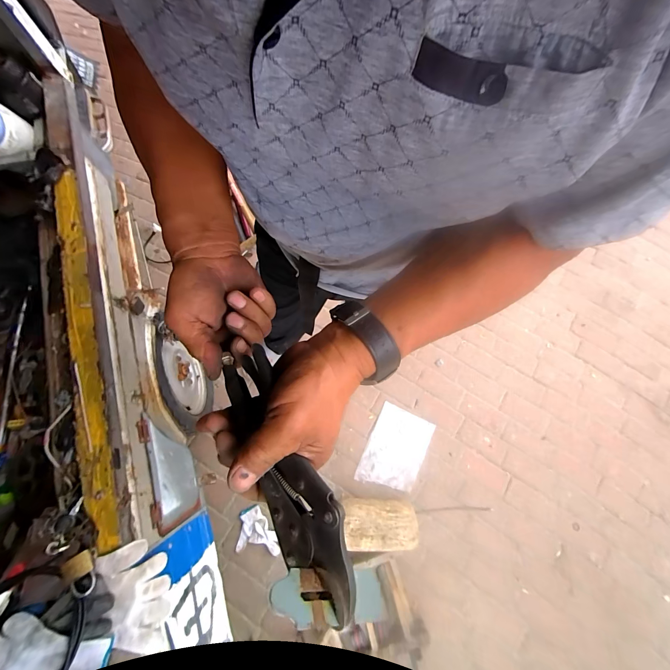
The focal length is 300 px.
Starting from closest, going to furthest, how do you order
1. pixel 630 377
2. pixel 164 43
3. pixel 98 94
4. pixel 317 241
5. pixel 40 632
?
pixel 164 43 → pixel 317 241 → pixel 40 632 → pixel 630 377 → pixel 98 94

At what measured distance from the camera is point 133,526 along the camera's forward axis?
533 millimetres

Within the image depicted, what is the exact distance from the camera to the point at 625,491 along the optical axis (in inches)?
44.68

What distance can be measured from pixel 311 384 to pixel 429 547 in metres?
1.113

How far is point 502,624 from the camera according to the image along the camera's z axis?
38.14 inches

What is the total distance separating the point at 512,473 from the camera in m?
1.139

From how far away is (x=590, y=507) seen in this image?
1118 millimetres

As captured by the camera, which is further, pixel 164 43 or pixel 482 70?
pixel 164 43

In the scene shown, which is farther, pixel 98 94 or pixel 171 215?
pixel 98 94

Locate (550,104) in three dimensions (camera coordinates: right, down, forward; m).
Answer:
(0.088, -0.094, 0.121)

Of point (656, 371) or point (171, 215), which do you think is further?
point (656, 371)

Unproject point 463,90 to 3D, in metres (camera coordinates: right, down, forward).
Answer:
(0.056, -0.107, 0.129)

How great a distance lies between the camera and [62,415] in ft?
1.916

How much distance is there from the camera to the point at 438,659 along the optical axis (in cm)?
89.5

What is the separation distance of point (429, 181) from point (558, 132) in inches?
2.32

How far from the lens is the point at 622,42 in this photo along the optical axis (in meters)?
0.107

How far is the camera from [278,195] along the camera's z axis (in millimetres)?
257

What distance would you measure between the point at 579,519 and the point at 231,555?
127.3cm

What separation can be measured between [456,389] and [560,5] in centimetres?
128.2

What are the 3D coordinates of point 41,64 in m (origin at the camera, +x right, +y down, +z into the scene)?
(-0.720, -0.663, 0.727)

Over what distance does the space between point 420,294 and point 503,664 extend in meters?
1.337

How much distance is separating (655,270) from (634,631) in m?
1.607

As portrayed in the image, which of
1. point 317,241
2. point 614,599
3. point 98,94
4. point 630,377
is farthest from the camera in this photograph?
point 98,94
